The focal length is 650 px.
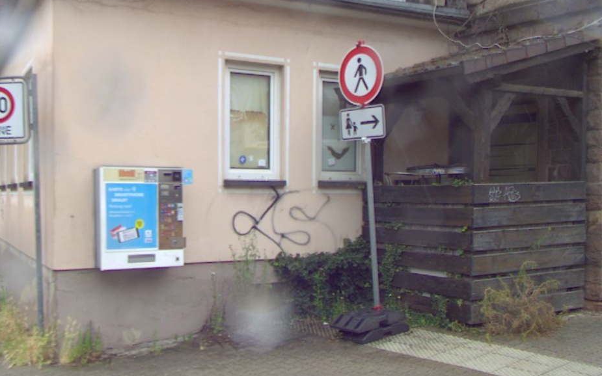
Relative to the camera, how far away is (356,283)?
8.24 meters

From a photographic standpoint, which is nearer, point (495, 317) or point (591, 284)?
point (495, 317)

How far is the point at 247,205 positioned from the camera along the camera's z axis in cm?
762

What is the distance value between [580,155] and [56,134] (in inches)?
243

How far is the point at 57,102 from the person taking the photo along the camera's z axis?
6314 millimetres

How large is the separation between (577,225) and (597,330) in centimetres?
135

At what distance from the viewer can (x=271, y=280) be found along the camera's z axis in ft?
25.8

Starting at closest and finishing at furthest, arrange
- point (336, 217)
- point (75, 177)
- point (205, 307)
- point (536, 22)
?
point (75, 177) → point (205, 307) → point (536, 22) → point (336, 217)

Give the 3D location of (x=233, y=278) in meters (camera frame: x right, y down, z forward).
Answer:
(-0.79, 1.00, 7.45)

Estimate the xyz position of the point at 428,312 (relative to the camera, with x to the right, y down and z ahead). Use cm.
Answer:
(140, 135, 762)

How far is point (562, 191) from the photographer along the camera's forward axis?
807 centimetres

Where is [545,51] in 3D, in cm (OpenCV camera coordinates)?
(258, -142, 769)

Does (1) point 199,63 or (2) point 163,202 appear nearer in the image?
(2) point 163,202

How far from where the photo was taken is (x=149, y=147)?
692 centimetres

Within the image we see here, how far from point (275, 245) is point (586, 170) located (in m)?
3.77

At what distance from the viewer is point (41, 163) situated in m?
6.53

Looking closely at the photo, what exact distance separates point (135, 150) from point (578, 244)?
17.3 ft

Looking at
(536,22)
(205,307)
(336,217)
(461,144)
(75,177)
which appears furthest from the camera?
(461,144)

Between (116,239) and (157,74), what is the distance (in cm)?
183

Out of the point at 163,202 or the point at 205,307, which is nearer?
the point at 163,202

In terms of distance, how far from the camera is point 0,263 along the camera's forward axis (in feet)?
36.6

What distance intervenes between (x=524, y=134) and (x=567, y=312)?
255cm

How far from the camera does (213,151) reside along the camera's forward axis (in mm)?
7374
